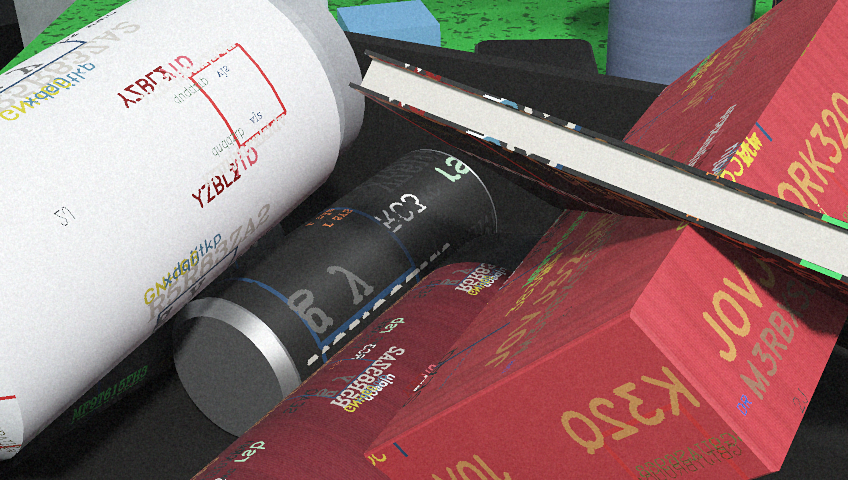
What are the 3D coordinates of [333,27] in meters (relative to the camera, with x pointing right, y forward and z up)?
(-0.027, 0.325, 0.064)

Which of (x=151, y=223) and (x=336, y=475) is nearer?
(x=336, y=475)

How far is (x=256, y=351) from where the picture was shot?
1.070ft

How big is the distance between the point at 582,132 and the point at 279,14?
131mm

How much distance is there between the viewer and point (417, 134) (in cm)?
48.9

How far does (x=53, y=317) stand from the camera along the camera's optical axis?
0.807ft

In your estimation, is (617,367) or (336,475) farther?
(336,475)

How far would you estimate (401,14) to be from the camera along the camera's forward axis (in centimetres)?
60.4

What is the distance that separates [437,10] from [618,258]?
22.95 inches

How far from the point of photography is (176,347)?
34.7 centimetres

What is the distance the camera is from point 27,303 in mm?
241

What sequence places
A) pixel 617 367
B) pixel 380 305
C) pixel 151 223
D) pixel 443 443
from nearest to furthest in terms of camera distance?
pixel 617 367
pixel 443 443
pixel 151 223
pixel 380 305

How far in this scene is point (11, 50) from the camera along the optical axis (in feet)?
11.191

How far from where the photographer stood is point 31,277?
9.53 inches

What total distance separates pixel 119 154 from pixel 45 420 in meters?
0.066

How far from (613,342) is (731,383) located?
0.021 meters

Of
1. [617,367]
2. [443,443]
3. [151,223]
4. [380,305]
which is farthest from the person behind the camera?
[380,305]

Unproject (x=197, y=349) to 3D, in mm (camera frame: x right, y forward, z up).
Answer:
(-71, 341, -35)

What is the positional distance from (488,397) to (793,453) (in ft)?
0.558

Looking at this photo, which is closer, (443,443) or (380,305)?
(443,443)

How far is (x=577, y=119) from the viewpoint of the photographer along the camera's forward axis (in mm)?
441

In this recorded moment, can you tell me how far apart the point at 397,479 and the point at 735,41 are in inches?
7.04

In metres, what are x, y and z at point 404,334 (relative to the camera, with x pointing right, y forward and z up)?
(-0.005, 0.286, -0.025)
